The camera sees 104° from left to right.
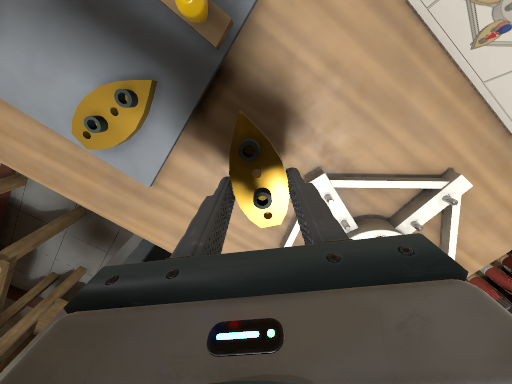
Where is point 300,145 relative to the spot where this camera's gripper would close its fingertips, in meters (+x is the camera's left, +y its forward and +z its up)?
(-0.052, 0.046, 0.050)

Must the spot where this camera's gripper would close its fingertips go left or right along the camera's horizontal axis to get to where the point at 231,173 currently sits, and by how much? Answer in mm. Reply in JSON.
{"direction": "left", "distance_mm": 28}

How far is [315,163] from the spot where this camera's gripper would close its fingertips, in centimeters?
9.7

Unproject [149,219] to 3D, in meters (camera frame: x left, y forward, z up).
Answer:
(0.163, 0.305, -0.042)

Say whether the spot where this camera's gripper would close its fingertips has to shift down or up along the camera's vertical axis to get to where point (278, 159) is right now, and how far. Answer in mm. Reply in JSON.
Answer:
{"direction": "up", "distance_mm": 21}

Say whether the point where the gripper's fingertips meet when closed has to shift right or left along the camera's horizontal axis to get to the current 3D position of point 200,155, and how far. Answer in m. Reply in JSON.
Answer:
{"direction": "left", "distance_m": 0.078}

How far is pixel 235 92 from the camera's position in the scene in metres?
0.23

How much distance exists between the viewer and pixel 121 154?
255 millimetres

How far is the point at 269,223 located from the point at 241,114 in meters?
0.11

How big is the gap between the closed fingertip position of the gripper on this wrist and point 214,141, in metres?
0.09

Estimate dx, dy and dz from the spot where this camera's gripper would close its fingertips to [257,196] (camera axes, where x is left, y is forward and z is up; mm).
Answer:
(3, -20, -14)

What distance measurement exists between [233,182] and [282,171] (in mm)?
49

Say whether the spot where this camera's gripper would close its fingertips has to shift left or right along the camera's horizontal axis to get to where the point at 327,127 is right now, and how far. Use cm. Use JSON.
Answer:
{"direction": "right", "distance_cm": 8.3}

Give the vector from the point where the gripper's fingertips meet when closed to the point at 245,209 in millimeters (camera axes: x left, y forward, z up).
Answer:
(15, 0, -28)

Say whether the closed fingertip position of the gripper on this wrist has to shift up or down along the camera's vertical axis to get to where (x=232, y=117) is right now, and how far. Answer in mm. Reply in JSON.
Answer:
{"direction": "up", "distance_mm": 81}

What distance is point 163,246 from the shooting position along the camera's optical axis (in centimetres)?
32.6

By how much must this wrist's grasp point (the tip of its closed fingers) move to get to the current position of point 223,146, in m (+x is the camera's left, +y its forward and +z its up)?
(0.046, 0.049, 0.049)

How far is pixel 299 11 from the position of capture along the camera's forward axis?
0.20m

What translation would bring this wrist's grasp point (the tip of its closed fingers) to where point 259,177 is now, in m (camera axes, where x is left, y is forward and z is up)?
(0.001, -0.015, 0.005)

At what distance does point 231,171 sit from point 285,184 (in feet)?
0.18
